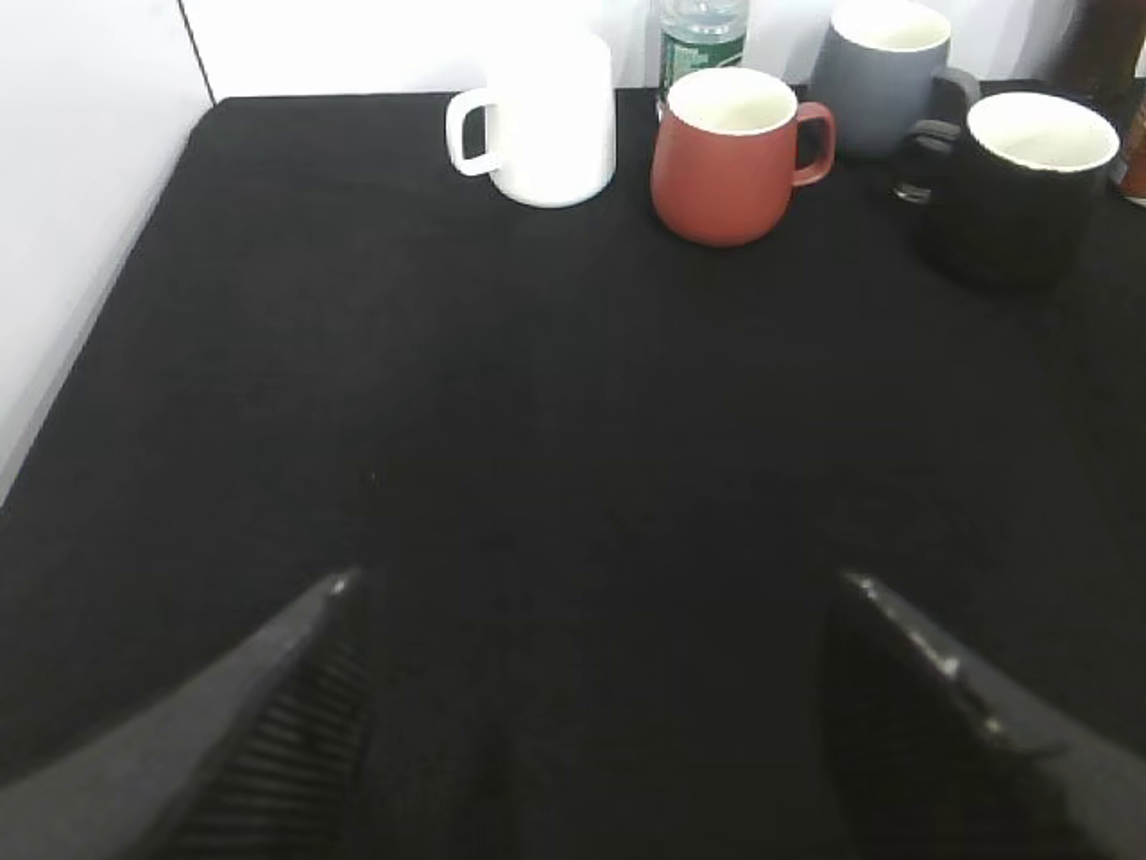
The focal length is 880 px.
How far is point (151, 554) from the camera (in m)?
0.393
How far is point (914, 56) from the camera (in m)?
0.555
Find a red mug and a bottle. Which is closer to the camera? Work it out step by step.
Red mug: pixel (726, 174), depth: about 50.5 cm
Bottle: pixel (702, 31), depth: about 57.0 cm
Comparison: 50.5 < 57.0
Answer: red mug
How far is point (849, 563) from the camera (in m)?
0.389
